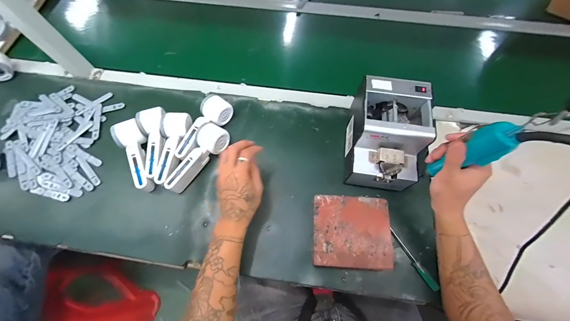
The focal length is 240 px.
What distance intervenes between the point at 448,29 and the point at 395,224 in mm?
667

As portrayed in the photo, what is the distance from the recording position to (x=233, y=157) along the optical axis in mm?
410

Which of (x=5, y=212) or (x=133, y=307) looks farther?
(x=133, y=307)

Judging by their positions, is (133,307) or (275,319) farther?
(133,307)

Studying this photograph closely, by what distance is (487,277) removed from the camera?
391 millimetres

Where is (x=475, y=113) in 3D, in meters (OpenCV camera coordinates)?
(0.478, -0.117, 0.603)

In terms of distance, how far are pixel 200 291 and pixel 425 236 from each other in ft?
1.438

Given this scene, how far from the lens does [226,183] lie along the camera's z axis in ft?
1.338

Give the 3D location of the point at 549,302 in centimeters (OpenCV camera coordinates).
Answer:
(49.4, 26.5, 44.8)

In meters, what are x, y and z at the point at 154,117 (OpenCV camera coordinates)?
(-0.295, -0.097, 0.544)

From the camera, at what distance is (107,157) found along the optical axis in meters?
0.557

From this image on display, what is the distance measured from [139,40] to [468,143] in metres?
1.060

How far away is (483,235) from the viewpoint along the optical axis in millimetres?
497

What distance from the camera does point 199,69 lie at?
40.06 inches

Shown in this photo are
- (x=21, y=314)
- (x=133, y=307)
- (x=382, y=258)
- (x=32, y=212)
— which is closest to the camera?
(x=382, y=258)

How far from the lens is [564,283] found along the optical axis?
0.459m

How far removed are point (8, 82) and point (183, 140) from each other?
56.4 centimetres

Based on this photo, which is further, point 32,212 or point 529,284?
point 32,212

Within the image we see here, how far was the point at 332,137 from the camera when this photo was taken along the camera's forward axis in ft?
1.863

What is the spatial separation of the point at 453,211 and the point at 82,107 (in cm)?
84.3

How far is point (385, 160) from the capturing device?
1.451ft

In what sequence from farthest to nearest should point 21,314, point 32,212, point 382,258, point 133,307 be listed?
point 133,307
point 21,314
point 32,212
point 382,258

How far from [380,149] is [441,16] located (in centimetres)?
62.0
